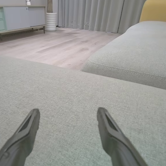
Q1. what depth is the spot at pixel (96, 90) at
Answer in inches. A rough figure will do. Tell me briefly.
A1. The estimated depth of the spot at pixel (96, 90) from the camera is 10 inches.

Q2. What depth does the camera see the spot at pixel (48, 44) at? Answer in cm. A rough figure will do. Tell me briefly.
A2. In camera coordinates, the spot at pixel (48, 44) has a depth of 222 centimetres.

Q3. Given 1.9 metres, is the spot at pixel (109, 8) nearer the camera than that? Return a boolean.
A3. False

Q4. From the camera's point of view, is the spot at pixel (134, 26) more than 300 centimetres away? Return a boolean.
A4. False

